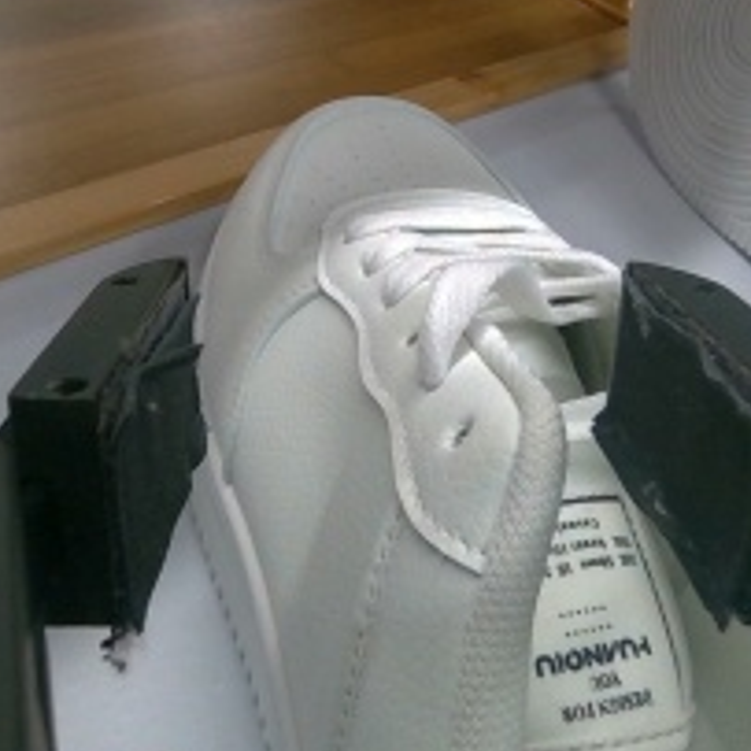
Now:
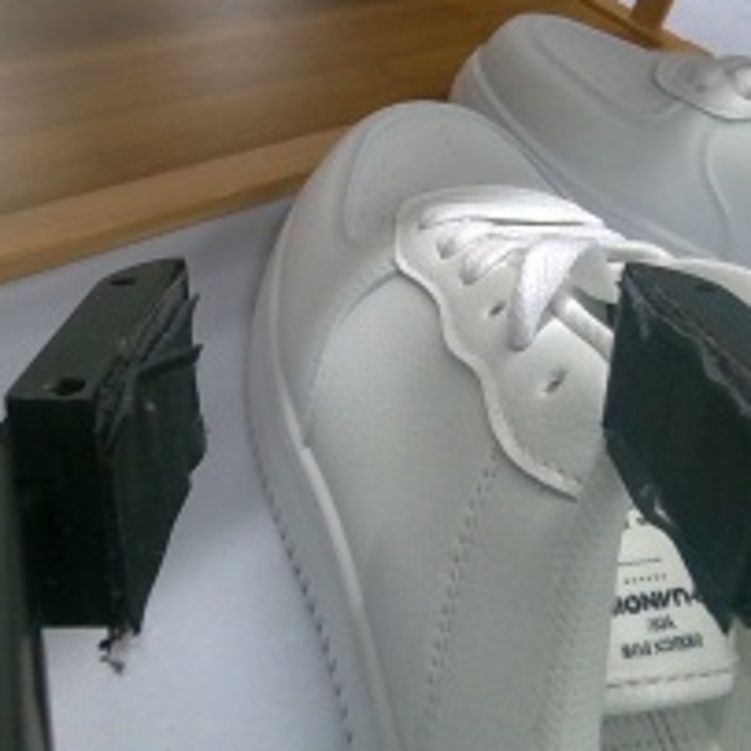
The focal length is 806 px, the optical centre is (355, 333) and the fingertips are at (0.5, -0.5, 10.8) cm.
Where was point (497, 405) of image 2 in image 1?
[404, 455]
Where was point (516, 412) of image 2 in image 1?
[421, 466]
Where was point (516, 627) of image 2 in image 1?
[419, 720]
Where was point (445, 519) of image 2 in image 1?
[353, 583]
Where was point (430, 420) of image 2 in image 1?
[345, 462]
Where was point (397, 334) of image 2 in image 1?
[317, 363]
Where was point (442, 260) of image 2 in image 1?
[364, 279]
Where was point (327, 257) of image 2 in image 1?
[252, 273]
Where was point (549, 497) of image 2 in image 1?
[450, 571]
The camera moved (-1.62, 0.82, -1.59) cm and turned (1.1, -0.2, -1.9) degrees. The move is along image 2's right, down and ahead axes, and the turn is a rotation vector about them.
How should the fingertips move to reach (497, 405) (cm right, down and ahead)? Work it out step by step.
Same point in image 1: (404, 455)
Lens distortion: small
Without the rotation = (404, 455) rotated by (-1.1, 0.2, 1.9) degrees = (403, 473)
Shift in x = 403 − 497 = -94 px
Pixels from centre = 403 − 355 = 48 px
Depth = (focal length × move right − pixels from centre × move ahead) ÷ shift = (806 × (-1.62) − 48 × (-1.59)) ÷ (-94) = (-1305.72 − (-76.32)) ÷ (-94) = -1229.4 ÷ (-94) = 13.1 cm
Right of the camera = (x − centre x) × depth ÷ focal length = (497 − 355) × 13.1 ÷ 806 = 2.3 cm
Down from the camera = (y − centre y) × depth ÷ focal length = (405 − 333) × 13.1 ÷ 806 = 1.2 cm
Offset = (right, down, depth) − fingertips = (2.3, 1.2, 13.1) − (0.5, -0.5, 10.8) = (1.8, 1.7, 2.3) cm
Between the fingers? no
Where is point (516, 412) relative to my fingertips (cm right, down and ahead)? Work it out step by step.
Same point in image 1: (421, 466)
Lens distortion: small
Without the rotation = (421, 466) rotated by (-1.1, 0.2, 1.9) degrees = (419, 484)
Shift in x = 419 − 516 = -97 px
Pixels from centre = 419 − 355 = 64 px
Depth = (focal length × move right − pixels from centre × move ahead) ÷ shift = (806 × (-1.62) − 64 × (-1.59)) ÷ (-97) = (-1305.72 − (-101.76)) ÷ (-97) = -1203.96 ÷ (-97) = 12.4 cm
Right of the camera = (x − centre x) × depth ÷ focal length = (516 − 355) × 12.4 ÷ 806 = 2.5 cm
Down from the camera = (y − centre y) × depth ÷ focal length = (412 − 333) × 12.4 ÷ 806 = 1.2 cm
Offset = (right, down, depth) − fingertips = (2.5, 1.2, 12.4) − (0.5, -0.5, 10.8) = (2.0, 1.7, 1.6) cm
Between the fingers? no
